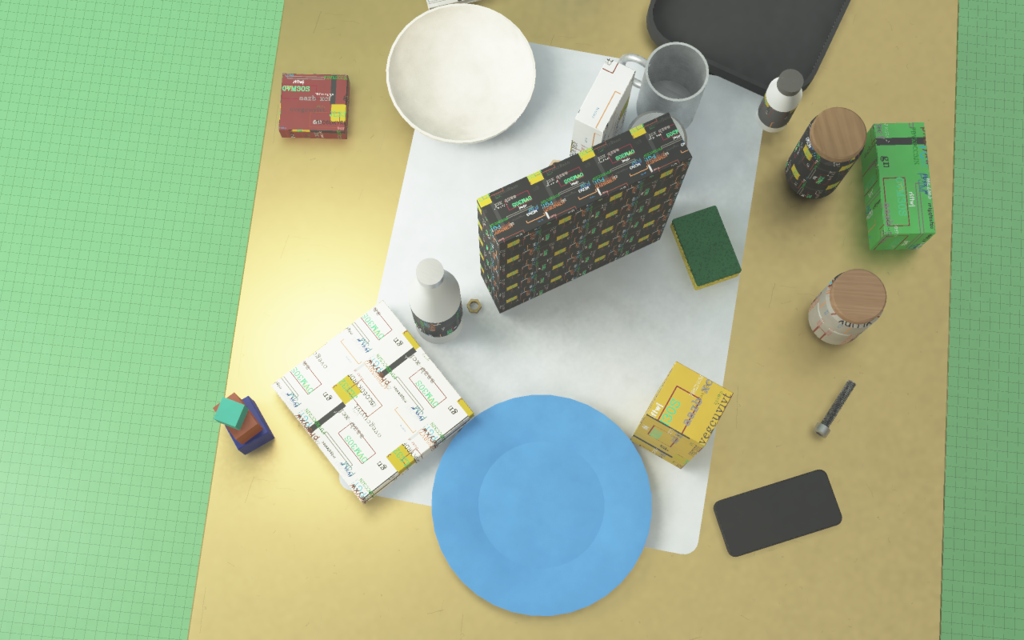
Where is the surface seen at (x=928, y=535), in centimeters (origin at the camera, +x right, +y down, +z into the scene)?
(49.8, 25.8, 164.1)

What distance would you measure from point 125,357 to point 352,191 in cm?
84.0

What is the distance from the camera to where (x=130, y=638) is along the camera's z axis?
2281 millimetres

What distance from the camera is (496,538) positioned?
1.631 metres

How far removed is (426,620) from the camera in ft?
5.292

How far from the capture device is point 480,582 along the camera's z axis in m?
1.609

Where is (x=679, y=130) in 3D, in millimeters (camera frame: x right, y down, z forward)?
(200, -227, 1639)

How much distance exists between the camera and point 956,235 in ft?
8.048

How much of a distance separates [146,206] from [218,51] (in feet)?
1.049

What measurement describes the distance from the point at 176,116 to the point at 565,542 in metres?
1.265

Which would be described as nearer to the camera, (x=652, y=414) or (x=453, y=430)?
(x=652, y=414)

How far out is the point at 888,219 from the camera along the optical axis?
5.439 feet

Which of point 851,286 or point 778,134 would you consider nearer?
point 851,286

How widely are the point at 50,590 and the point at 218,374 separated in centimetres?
45.4

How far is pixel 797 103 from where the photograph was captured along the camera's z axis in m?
1.677

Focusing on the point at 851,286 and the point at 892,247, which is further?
the point at 892,247

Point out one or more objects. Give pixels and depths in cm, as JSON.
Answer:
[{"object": "phone", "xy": [777, 513], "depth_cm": 163.7}]

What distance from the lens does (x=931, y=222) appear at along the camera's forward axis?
5.438 feet
